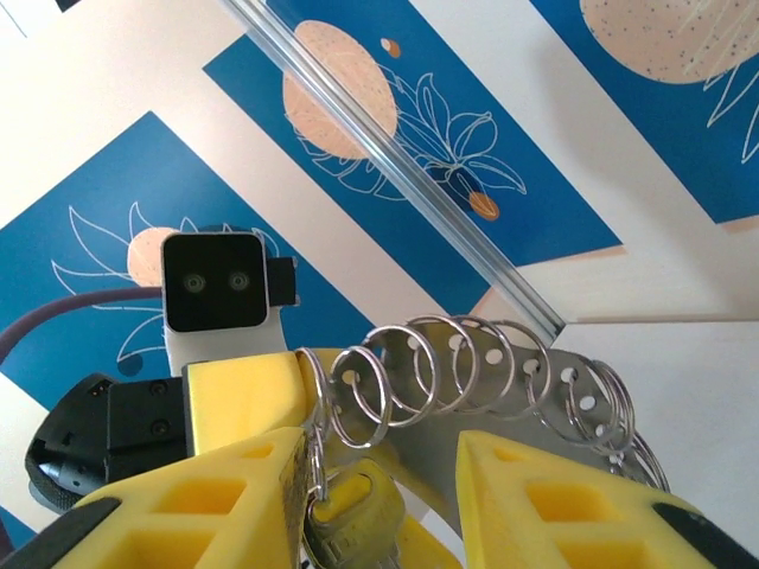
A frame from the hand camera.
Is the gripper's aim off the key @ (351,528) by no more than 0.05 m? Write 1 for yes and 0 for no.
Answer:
1
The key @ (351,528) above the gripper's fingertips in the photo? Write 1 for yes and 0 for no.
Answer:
0
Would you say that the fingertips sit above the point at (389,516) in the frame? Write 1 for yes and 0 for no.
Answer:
1
